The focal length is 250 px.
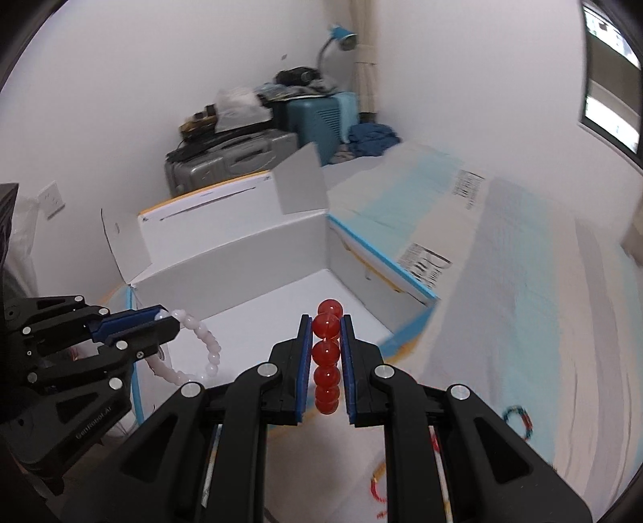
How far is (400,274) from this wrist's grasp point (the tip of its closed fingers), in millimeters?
191

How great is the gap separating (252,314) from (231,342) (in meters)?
0.06

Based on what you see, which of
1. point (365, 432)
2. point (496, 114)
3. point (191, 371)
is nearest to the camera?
point (365, 432)

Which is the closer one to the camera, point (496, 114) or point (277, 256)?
point (277, 256)

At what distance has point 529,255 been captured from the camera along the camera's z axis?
0.53 m

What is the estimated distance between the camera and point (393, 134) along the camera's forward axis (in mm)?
995

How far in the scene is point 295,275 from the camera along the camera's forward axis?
0.43 meters

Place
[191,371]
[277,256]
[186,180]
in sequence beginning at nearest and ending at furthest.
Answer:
1. [191,371]
2. [277,256]
3. [186,180]

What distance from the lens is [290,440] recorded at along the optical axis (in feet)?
0.78

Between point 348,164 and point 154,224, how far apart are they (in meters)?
0.71

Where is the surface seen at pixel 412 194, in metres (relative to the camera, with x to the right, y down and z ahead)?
(0.269, -0.211, 0.732)

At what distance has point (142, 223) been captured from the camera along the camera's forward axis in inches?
16.91

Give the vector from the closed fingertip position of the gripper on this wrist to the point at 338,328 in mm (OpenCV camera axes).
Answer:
(4, -5, -14)

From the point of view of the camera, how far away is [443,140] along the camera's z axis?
93.9 cm

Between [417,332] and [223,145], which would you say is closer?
[417,332]

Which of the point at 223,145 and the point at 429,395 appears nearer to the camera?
the point at 429,395

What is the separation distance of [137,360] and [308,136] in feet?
2.97

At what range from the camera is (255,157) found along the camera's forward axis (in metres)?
0.72

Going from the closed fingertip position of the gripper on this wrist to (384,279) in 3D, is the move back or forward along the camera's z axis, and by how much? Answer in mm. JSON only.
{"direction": "forward", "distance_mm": 197}

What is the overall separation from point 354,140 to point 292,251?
792mm

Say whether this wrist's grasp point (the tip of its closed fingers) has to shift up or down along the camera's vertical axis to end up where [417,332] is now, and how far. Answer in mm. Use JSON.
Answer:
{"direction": "down", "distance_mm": 50}

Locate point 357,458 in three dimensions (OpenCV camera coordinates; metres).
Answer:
(0.035, 0.230, 0.222)

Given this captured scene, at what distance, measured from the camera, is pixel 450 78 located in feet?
2.45

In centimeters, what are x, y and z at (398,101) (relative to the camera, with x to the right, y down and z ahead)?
(33.1, -75.0, 95.3)

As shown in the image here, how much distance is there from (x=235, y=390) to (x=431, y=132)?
3.935 feet

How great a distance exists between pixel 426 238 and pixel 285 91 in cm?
73.6

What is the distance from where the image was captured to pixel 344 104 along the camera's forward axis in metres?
0.90
